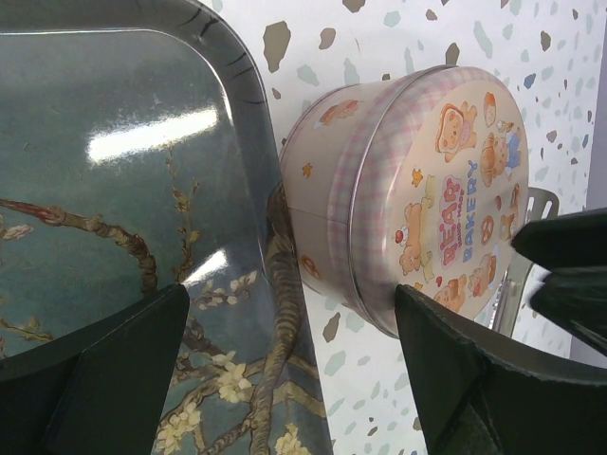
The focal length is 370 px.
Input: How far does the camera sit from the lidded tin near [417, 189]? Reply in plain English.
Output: 15.0 cm from the camera.
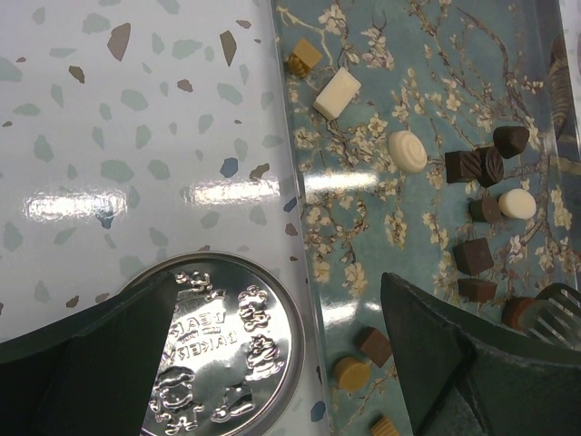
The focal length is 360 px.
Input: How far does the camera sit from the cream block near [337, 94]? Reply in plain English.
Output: 26.5 cm from the camera.
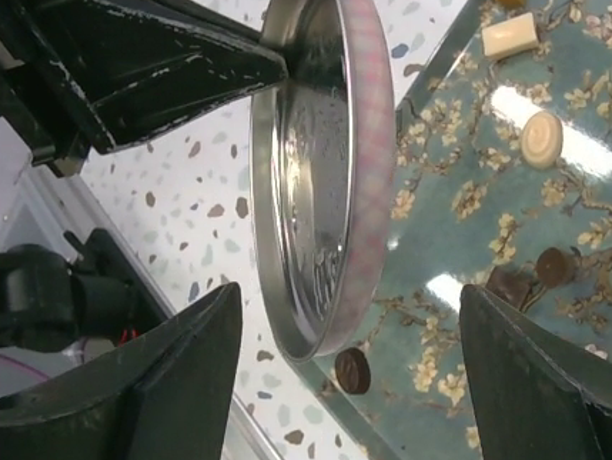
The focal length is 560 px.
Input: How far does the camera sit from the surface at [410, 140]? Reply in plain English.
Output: 43.1 cm from the camera.
